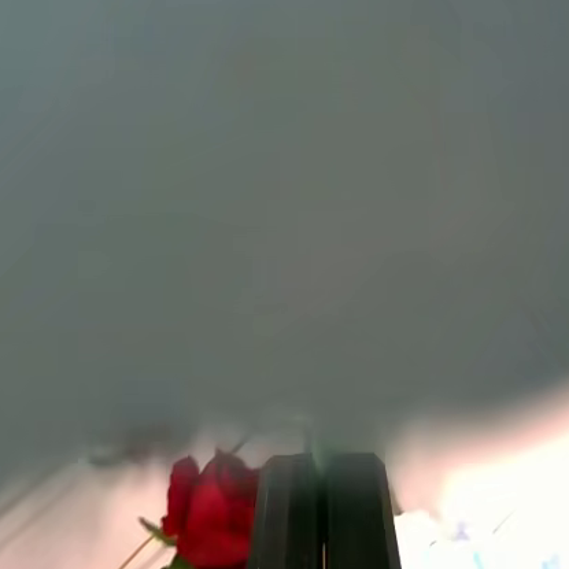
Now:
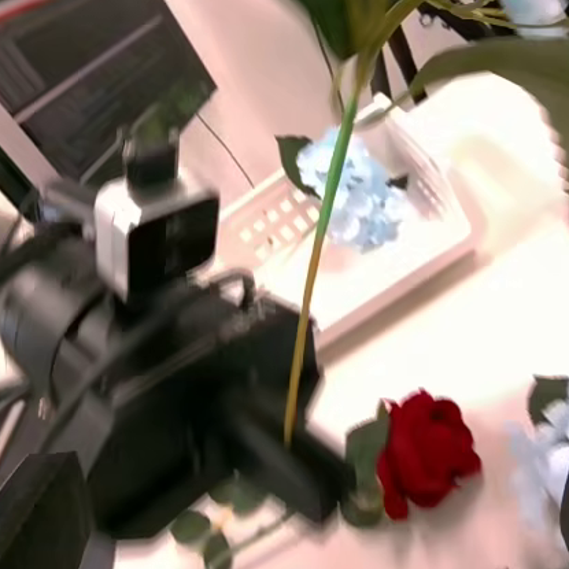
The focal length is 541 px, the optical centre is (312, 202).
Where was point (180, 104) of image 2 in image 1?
out of view
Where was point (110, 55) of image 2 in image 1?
out of view
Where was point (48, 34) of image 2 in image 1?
out of view
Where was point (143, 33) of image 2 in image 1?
out of view
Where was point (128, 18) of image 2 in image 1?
out of view
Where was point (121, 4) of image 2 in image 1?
out of view
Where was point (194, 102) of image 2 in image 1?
out of view
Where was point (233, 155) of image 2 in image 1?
out of view
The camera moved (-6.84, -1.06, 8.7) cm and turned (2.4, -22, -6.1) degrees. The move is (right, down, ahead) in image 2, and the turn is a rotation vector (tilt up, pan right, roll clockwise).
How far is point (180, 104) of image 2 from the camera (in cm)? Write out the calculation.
Same point in image 1: out of view, so can't triangulate
Depth ≈ 192.6 cm
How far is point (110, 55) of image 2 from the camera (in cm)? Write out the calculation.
Same point in image 1: out of view, so can't triangulate
Depth ≈ 168.6 cm
